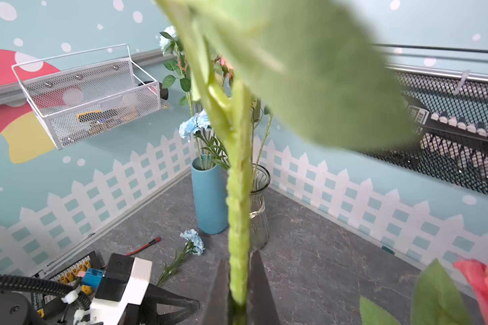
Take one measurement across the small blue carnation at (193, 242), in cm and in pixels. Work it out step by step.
True size ≈ 7.3 cm
Edges: (186, 230), (201, 254)
Size in pixels = √((201 - 186)² + (254 - 230)²) = 28 px
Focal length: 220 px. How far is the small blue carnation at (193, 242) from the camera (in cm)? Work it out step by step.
Depth = focal length · true size / size in pixels = 220 · 7.3 / 28 = 57.4 cm
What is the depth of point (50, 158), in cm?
58.1
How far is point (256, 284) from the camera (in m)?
0.075
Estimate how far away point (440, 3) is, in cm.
39.1
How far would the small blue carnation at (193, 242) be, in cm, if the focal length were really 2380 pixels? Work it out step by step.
Depth = focal length · true size / size in pixels = 2380 · 7.3 / 28 = 620.5 cm
